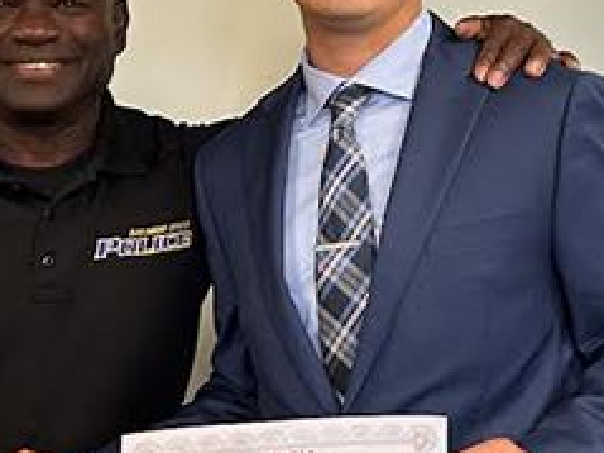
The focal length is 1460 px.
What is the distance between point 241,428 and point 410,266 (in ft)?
0.72

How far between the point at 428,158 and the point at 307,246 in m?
0.15

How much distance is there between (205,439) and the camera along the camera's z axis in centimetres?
129

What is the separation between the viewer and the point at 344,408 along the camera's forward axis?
135 centimetres

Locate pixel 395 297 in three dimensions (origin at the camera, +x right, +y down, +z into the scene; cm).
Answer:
(9, 7, 134)

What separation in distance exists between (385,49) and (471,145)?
5.9 inches

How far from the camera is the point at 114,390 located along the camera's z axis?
1.57 meters

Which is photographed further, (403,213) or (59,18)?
(59,18)

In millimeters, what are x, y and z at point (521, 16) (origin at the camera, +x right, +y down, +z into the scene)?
(282, -269, 1889)

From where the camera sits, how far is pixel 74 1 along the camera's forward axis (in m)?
1.63

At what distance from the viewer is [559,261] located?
1.37 meters

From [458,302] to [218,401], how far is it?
0.34 meters

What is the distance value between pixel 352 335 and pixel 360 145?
19 centimetres

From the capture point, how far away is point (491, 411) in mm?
1364

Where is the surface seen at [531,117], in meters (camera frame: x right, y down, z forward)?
(0.22, -0.10, 1.39)

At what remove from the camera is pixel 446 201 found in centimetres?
137

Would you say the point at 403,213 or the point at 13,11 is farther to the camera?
the point at 13,11

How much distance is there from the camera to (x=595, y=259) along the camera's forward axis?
53.1 inches

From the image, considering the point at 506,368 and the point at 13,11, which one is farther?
the point at 13,11

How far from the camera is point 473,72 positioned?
4.70ft

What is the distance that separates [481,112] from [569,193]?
0.39 feet
